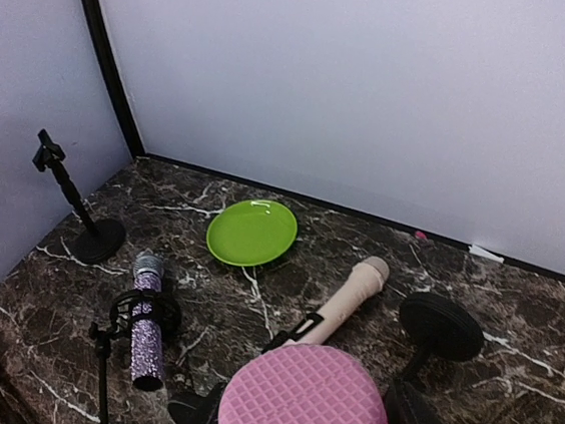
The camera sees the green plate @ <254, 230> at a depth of 56.9 cm.
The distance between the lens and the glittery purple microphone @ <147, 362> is 33.2 cm.
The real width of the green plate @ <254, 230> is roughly 14.9 cm.
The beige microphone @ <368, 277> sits 44.8 cm from the camera.
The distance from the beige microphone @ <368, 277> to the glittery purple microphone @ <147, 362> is 29.4 cm.
